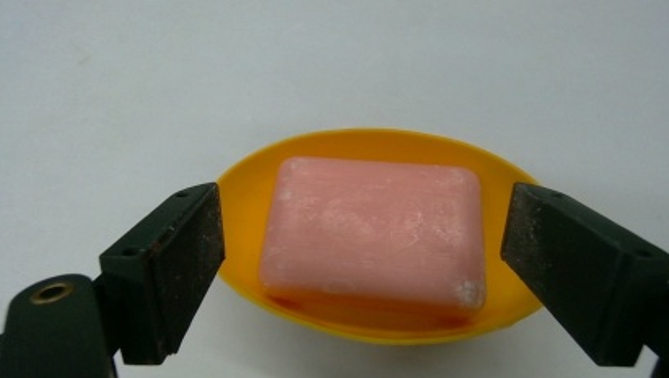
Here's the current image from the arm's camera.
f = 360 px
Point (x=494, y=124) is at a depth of 0.199 m.
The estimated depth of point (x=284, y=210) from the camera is 0.127 m.
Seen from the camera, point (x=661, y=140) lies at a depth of 0.185 m.
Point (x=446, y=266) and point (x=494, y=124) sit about 0.118 m from each other.
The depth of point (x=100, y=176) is 0.211 m.
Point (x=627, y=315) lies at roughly 0.065 m from the camera.
